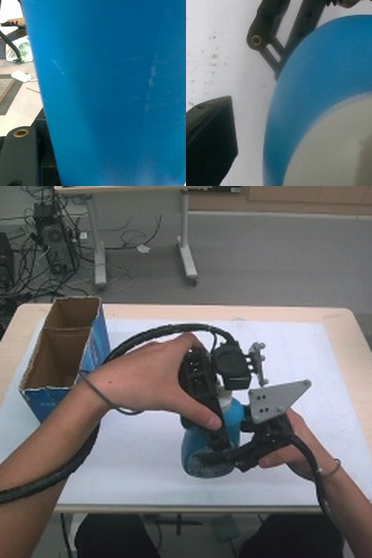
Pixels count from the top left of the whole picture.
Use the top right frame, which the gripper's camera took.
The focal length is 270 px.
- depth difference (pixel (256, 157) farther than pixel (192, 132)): 236 mm
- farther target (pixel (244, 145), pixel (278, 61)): pixel (244, 145)
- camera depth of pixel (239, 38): 329 mm
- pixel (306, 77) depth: 74 mm
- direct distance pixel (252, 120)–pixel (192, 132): 236 mm
